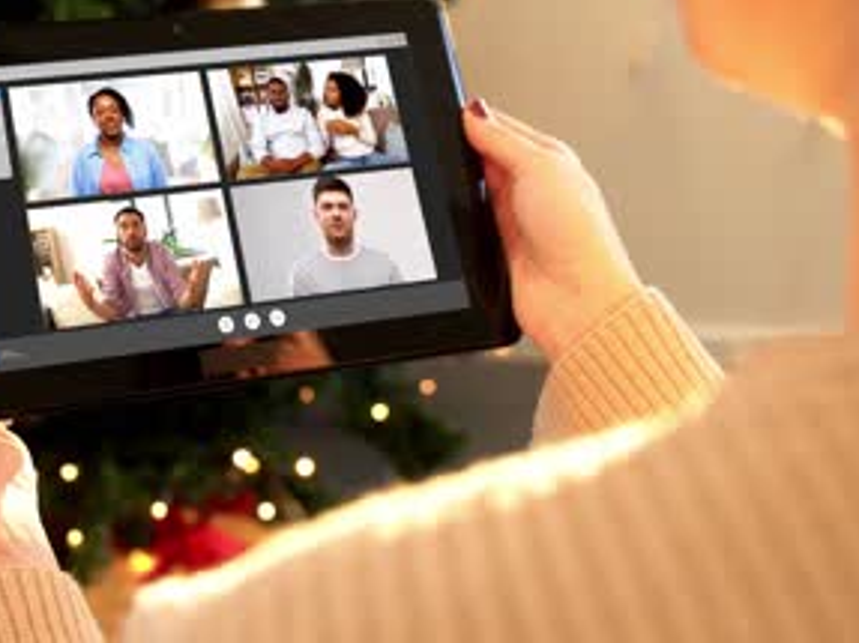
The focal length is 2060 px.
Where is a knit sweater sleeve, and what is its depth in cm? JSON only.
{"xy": [627, 372], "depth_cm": 88.3}
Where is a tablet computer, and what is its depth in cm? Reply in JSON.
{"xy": [190, 198], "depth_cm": 95.8}
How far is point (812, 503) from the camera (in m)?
0.537
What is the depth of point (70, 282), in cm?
92.0
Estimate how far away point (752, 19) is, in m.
0.615
